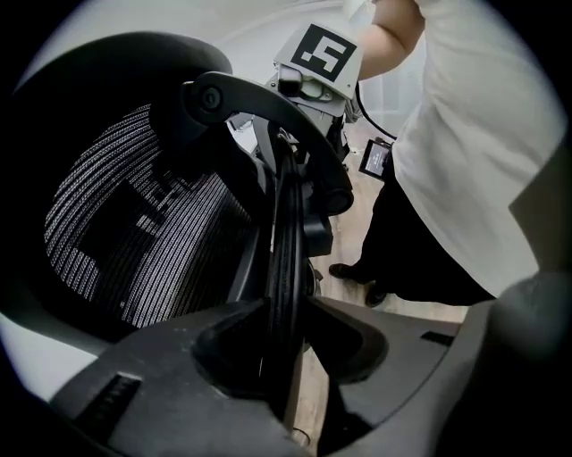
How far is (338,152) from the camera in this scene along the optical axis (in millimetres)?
1270

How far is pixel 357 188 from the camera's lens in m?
1.568

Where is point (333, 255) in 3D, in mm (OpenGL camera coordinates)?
(446, -259, -1239)

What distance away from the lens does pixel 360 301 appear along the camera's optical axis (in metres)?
0.969

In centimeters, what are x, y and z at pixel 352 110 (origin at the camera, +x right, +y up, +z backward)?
(56.2, 102.3, -86.9)

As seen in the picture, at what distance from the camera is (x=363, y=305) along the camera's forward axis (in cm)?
94.8

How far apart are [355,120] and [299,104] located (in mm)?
1327

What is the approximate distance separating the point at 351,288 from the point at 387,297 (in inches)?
12.95

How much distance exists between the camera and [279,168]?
178 millimetres

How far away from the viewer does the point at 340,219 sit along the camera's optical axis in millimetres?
1422

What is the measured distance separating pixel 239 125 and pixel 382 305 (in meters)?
3.102

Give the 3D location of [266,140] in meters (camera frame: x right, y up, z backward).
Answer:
(-0.027, 0.117, -0.158)

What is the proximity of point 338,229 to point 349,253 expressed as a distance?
28.9cm

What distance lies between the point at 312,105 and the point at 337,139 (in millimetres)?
1397

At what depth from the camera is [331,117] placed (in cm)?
14.2

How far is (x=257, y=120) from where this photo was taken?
14.4 cm

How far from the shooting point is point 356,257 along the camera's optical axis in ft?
3.785

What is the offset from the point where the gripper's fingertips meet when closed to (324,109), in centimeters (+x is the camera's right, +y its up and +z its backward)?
(4.0, 20.6, -2.5)

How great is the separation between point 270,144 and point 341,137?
1.495 m
